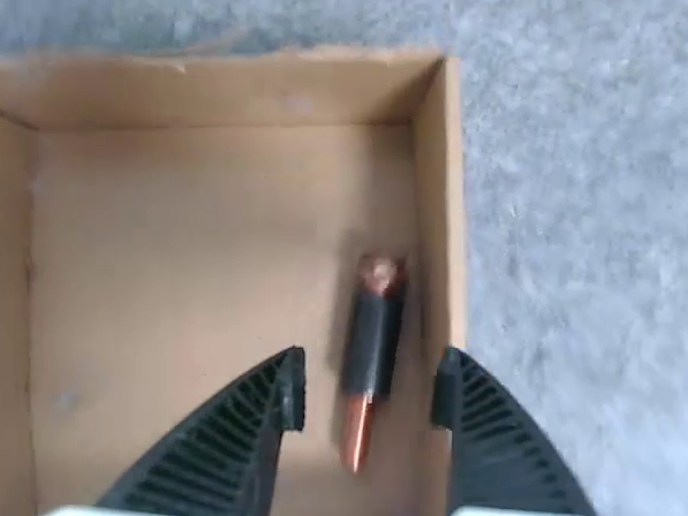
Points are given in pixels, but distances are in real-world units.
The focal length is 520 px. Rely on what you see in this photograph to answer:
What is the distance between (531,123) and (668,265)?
0.071 meters

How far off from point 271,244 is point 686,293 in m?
0.150

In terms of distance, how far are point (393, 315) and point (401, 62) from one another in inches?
3.11

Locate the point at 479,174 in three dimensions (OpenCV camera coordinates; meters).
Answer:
(0.050, -0.030, 0.189)

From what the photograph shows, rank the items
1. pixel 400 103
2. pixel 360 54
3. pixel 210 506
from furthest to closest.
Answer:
1. pixel 400 103
2. pixel 360 54
3. pixel 210 506

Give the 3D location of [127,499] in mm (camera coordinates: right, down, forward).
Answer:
(-33, 36, 78)

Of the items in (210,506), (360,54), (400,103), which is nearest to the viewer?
(210,506)

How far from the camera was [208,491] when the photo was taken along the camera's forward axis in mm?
82

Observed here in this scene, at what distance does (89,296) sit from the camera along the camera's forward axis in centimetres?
19.0

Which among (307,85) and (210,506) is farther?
(307,85)

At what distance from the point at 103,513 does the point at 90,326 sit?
5.12 inches

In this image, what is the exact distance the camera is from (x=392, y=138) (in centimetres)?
19.0

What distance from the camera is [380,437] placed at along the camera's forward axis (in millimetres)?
185

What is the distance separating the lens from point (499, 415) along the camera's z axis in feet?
0.329

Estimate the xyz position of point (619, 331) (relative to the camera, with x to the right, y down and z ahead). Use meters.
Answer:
(0.098, 0.026, 0.185)

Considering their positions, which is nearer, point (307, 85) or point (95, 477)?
point (307, 85)

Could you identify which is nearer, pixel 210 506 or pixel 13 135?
pixel 210 506

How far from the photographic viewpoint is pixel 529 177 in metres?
0.189

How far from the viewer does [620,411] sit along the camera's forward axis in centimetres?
18.4

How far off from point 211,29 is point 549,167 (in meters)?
0.135

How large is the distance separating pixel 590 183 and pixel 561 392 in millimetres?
76

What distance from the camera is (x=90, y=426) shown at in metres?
0.188

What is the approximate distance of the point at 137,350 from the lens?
0.619 feet
